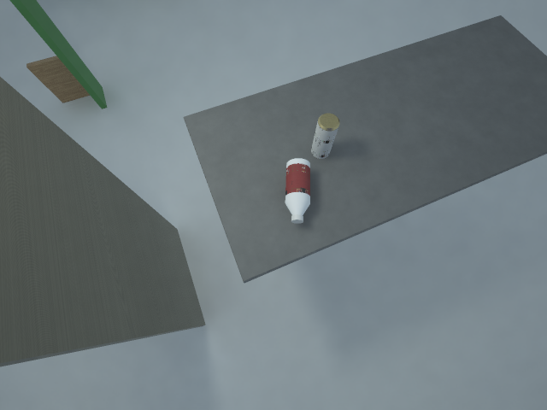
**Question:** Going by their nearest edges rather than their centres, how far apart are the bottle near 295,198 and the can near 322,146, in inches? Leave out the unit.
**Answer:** 1.8

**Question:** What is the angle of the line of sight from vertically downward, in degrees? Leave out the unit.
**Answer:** 22

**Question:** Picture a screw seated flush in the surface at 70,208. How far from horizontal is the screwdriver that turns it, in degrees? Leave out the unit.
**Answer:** 0

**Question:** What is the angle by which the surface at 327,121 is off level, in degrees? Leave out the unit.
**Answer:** 0

